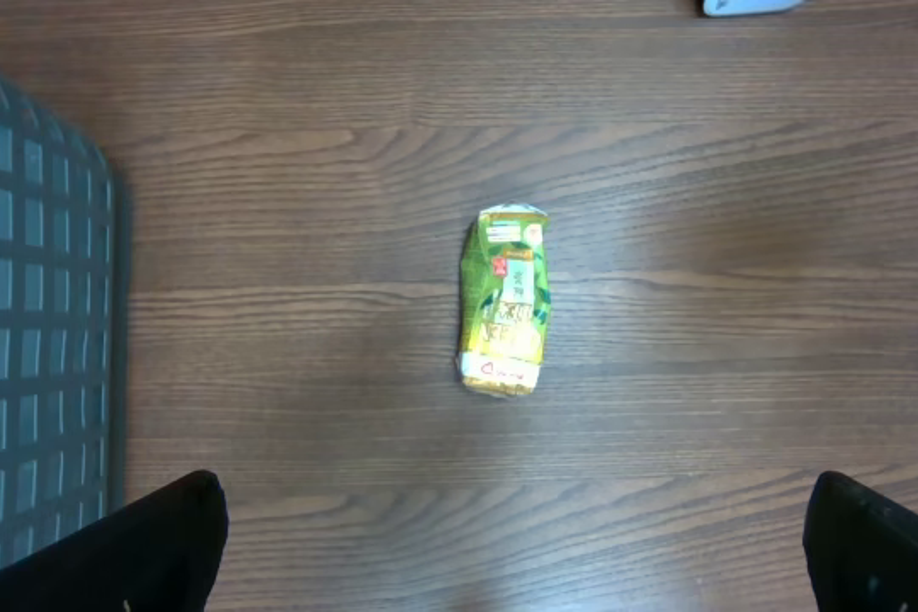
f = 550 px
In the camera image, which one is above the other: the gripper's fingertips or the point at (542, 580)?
the gripper's fingertips
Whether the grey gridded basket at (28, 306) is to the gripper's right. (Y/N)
N
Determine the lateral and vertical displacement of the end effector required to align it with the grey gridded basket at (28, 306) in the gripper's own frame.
left 27.4 centimeters and down 6.6 centimeters
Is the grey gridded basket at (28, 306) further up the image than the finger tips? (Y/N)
Y
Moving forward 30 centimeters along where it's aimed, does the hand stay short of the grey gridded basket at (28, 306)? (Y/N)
N
